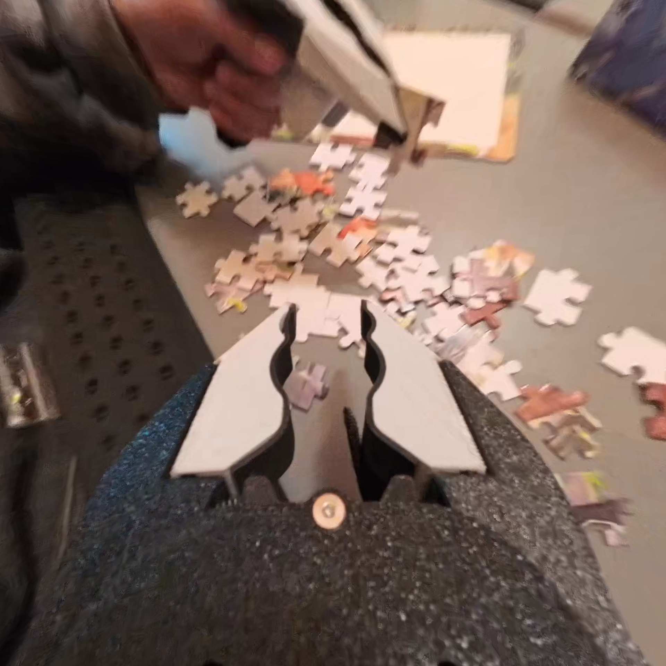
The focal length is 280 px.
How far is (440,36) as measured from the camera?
1.092ft

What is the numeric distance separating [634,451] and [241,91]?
32.3 centimetres

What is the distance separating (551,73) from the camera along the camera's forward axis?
288 millimetres

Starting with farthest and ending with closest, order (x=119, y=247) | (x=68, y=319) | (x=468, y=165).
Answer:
(x=468, y=165) → (x=119, y=247) → (x=68, y=319)

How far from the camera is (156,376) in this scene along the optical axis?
0.605ft

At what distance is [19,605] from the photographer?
7.15 inches

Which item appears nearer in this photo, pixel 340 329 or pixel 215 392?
pixel 215 392

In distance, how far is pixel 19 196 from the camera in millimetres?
267

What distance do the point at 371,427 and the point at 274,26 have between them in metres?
0.179

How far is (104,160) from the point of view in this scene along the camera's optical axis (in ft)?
0.851

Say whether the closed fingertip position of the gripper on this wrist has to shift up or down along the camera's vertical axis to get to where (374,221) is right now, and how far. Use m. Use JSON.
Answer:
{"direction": "up", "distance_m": 0.079}

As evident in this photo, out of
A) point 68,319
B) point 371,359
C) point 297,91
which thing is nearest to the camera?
point 371,359

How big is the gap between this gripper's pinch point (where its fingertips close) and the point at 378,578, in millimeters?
121

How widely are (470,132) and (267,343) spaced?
29.9 centimetres

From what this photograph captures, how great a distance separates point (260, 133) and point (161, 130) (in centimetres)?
18.8

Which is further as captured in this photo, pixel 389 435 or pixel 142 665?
pixel 389 435

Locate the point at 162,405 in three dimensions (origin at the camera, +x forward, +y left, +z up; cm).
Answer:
(17.6, 10.8, -4.6)

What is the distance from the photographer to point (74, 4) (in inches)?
6.84

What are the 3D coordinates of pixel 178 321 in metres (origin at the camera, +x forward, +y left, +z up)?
(0.205, 0.113, 0.008)

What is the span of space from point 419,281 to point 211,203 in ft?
0.677

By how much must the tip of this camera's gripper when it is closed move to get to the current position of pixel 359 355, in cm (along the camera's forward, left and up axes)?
(4.2, -1.9, -3.0)

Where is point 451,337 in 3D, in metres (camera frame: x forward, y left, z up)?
(0.192, -0.081, -0.003)

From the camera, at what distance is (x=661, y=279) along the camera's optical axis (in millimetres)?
192

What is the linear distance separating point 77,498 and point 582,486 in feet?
1.114

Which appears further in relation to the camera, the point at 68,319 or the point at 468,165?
the point at 468,165

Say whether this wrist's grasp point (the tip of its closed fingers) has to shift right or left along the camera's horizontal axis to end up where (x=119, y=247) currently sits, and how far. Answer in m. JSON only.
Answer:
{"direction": "left", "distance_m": 0.176}

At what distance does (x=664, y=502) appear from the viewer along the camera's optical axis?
0.147m
